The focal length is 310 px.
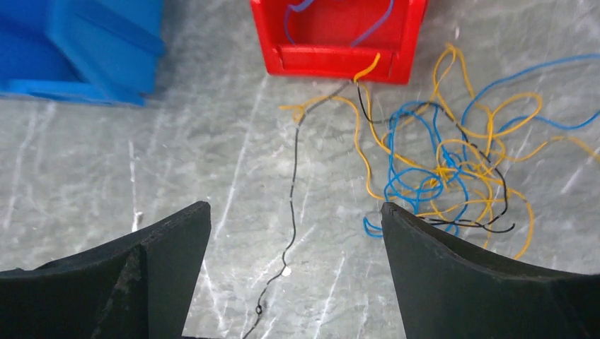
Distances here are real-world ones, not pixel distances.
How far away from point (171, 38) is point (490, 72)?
0.312 meters

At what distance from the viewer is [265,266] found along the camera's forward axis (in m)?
0.303

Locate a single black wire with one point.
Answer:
[295, 159]

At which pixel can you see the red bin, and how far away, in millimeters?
[339, 60], 243 millimeters

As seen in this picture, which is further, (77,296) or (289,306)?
(289,306)

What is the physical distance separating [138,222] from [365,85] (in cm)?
28.2

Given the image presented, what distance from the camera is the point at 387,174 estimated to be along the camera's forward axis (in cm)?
27.4

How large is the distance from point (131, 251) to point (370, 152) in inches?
8.84

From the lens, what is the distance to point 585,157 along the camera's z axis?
0.784ft

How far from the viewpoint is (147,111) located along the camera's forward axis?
334 millimetres

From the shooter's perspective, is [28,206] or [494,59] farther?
[28,206]

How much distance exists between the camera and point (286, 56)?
0.832 feet

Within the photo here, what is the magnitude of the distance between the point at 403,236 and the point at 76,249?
400 millimetres

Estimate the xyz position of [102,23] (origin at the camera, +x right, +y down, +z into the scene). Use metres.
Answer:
(-0.170, -0.121, 0.253)

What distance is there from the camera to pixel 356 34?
278 millimetres

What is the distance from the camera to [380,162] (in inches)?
10.87

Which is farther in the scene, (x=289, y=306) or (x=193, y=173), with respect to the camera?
(x=193, y=173)

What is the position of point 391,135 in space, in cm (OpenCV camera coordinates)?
(7.5, -2.9, 26.8)

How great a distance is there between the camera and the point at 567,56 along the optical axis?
0.792 ft
